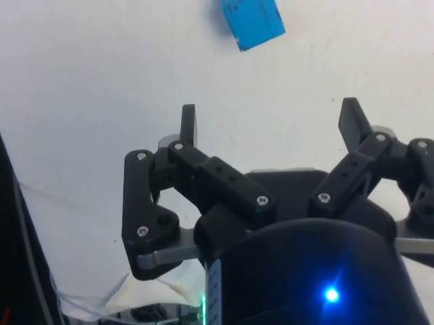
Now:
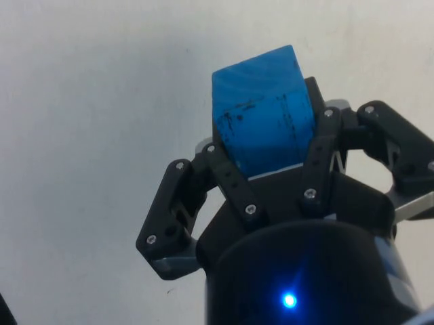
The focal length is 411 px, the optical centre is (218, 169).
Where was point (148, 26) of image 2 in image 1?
out of view
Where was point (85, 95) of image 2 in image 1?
out of view
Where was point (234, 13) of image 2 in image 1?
out of view
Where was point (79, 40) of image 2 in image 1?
out of view
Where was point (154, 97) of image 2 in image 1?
out of view
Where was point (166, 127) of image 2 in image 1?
out of view
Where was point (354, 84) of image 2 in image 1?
out of view
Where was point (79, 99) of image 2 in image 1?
out of view
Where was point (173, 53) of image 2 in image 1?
out of view
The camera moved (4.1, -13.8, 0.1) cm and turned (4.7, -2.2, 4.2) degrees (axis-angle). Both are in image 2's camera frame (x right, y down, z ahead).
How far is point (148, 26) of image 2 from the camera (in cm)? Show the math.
In image 1: out of view, so can't triangulate
Depth: about 36.3 cm
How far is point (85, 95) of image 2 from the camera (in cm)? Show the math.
In image 1: out of view, so can't triangulate
Depth: about 39.9 cm
